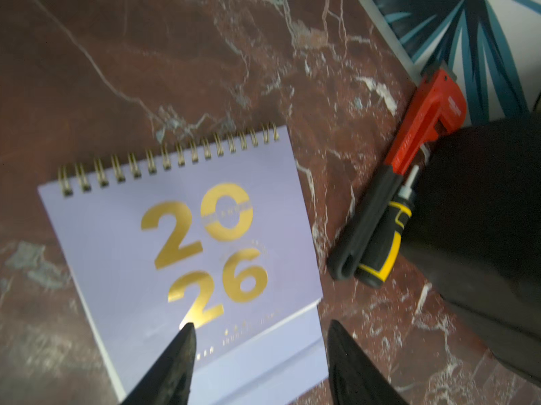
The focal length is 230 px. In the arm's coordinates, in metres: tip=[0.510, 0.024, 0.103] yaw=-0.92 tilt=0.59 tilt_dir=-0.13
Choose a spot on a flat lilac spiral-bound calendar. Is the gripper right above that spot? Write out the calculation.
Flat lilac spiral-bound calendar: pixel (180, 252)
Going straight down, the gripper lands at: (220, 275)
Offset right in the picture ≈ -0.026 m
Offset up in the picture ≈ 0.017 m
Picture right, in the arm's axes = (cos(yaw), sin(yaw)) = (cos(-0.92), sin(-0.92)) = (0.606, -0.796)
Picture up, in the arm's axes = (-sin(yaw), cos(yaw)) = (0.796, 0.606)
Move = offset right × picture right + offset up × picture up = -0.026 × (0.606, -0.796) + 0.017 × (0.796, 0.606) = (-0.002, 0.031) m
Target = tip + move = (0.510, 0.024) + (-0.002, 0.031) = (0.508, 0.055) m
Distance to move = √((-0.002)² + 0.031²) = 0.031 m
Lined up (within 0.02 m)? 0.031 ≥ 0.02, so no
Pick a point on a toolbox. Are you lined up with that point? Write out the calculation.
Toolbox: pixel (506, 245)
Going straight down, the gripper lands at: (220, 275)
Offset right in the picture ≈ 0.168 m
Offset up in the picture ≈ 0.019 m
Picture right, in the arm's axes = (cos(yaw), sin(yaw)) = (cos(-0.92), sin(-0.92)) = (0.606, -0.796)
Picture up, in the arm's axes = (-sin(yaw), cos(yaw)) = (0.796, 0.606)
Move = offset right × picture right + offset up × picture up = 0.168 × (0.606, -0.796) + 0.019 × (0.796, 0.606) = (0.117, -0.122) m
Target = tip + move = (0.510, 0.024) + (0.117, -0.122) = (0.627, -0.098) m
Distance to move = √(0.117² + (-0.122)²) = 0.169 m
Lined up (within 0.02 m)? 0.169 ≥ 0.02, so no
